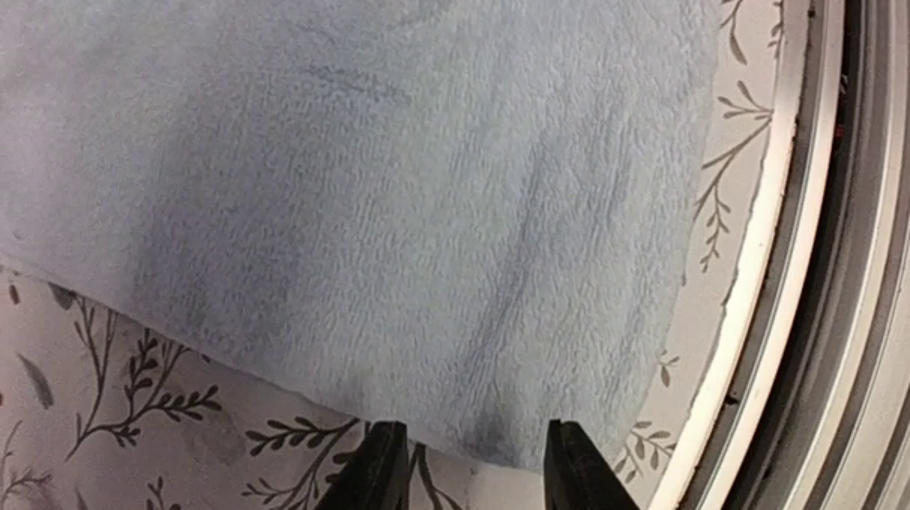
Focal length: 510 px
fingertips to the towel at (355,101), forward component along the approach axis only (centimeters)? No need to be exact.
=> 8 cm
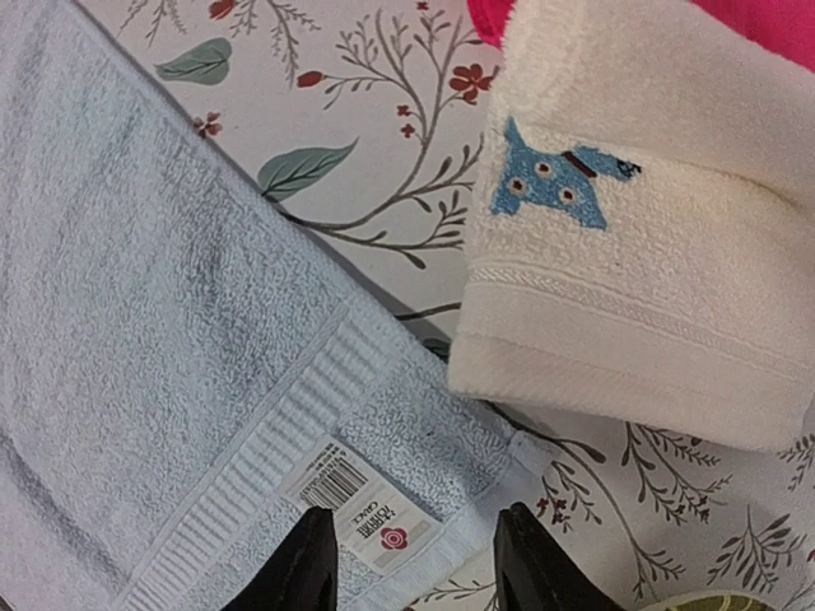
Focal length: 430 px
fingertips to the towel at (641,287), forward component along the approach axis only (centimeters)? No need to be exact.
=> 3 cm
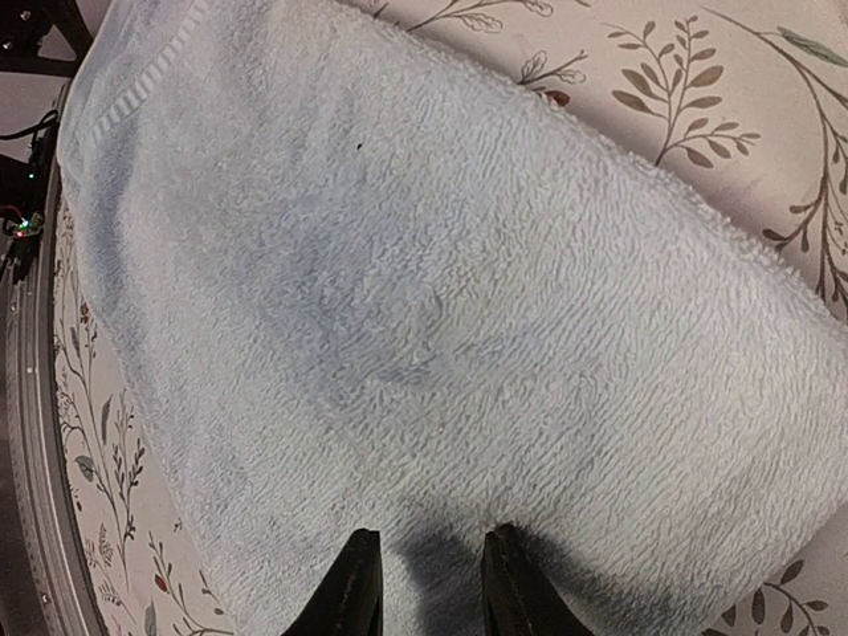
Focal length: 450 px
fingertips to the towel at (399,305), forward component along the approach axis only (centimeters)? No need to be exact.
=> 3 cm
